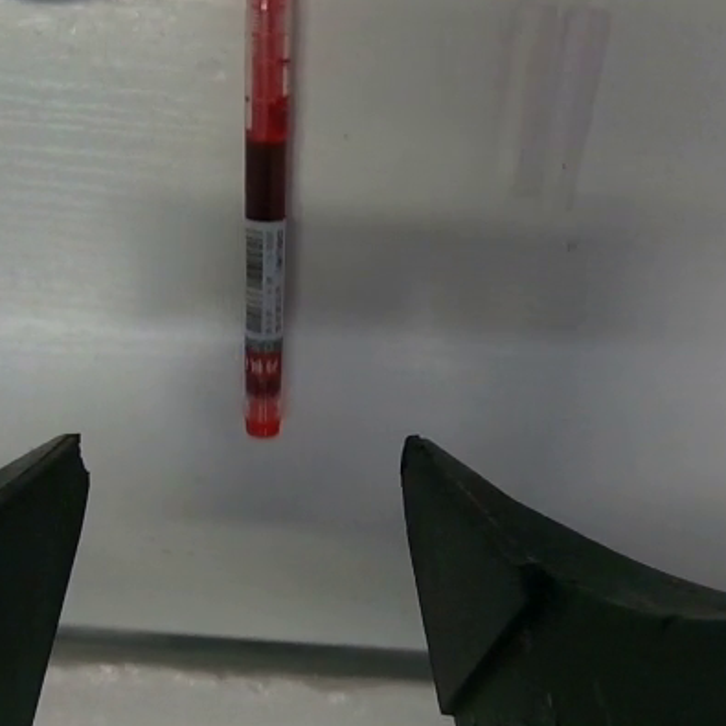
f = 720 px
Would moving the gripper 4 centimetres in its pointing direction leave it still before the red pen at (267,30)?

Yes.

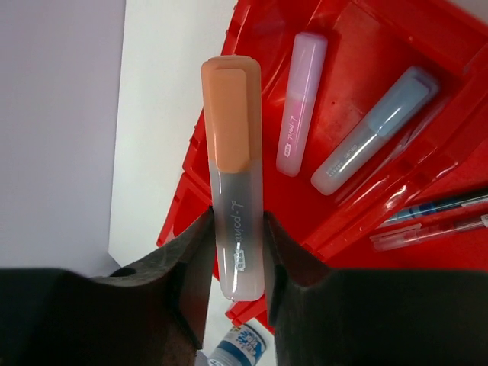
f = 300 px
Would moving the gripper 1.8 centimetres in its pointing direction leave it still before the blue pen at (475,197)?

Yes.

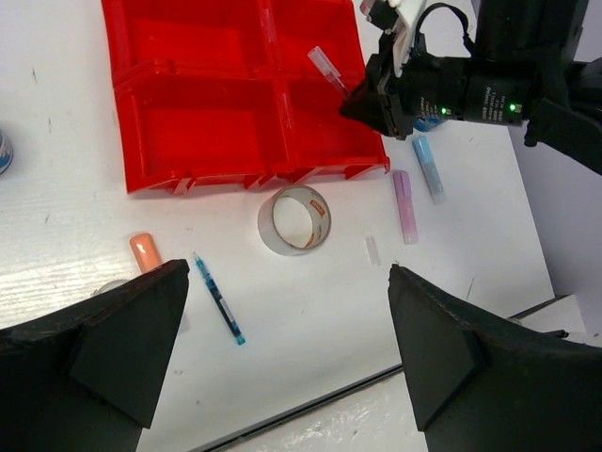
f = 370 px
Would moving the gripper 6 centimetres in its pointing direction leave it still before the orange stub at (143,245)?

Yes.

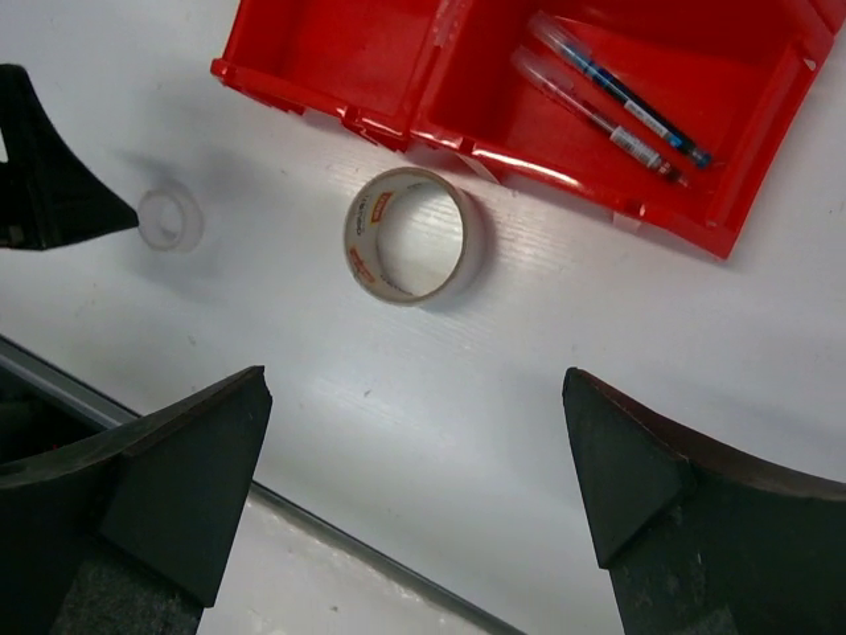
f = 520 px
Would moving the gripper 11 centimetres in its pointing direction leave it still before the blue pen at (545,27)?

Yes.

